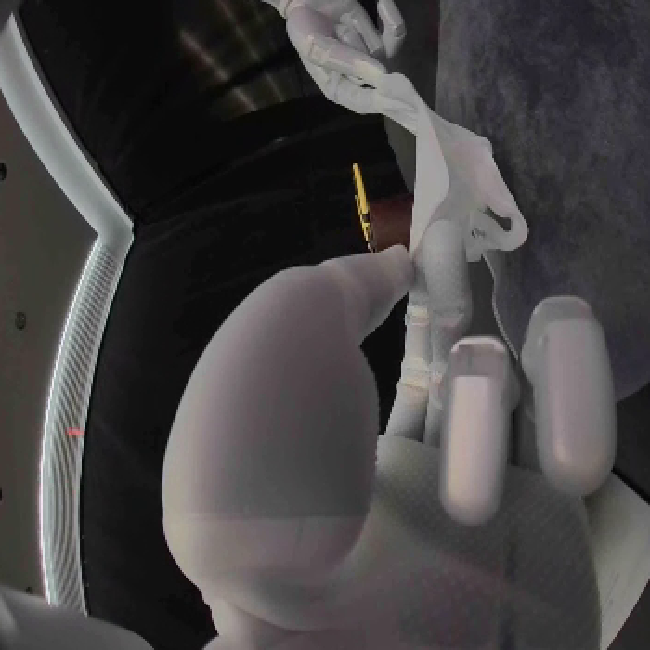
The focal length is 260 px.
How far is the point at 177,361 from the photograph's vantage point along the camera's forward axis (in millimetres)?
849

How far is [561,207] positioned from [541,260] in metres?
0.038

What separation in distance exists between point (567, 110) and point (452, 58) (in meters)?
0.157

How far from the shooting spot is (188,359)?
33.05 inches

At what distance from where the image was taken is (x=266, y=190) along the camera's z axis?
1.054 m

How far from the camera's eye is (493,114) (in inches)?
5.63

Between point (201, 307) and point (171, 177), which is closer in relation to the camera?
point (201, 307)

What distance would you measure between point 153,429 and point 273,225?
29.63 inches

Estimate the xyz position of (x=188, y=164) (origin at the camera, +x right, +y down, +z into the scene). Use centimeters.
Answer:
(-72.2, -64.1, 111.5)

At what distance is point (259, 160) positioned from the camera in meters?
1.101

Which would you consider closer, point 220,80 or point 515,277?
point 515,277

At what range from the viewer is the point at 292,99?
948 mm

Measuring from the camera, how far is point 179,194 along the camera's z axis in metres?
1.215

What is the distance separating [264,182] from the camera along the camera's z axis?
1.055 metres

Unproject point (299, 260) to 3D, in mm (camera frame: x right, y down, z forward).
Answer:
(-89, -176, 864)

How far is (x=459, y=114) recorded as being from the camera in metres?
0.196

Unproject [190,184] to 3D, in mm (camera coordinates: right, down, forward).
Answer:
(-743, -587, 1197)

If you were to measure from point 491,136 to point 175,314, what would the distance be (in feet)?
3.531

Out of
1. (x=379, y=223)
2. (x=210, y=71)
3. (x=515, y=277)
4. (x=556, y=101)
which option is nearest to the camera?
(x=556, y=101)

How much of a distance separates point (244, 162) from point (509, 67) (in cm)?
124.5

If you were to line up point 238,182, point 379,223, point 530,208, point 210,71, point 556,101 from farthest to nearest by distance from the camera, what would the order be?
point 238,182, point 210,71, point 379,223, point 530,208, point 556,101

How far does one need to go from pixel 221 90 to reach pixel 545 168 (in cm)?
121.8

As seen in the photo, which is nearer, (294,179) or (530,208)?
(530,208)
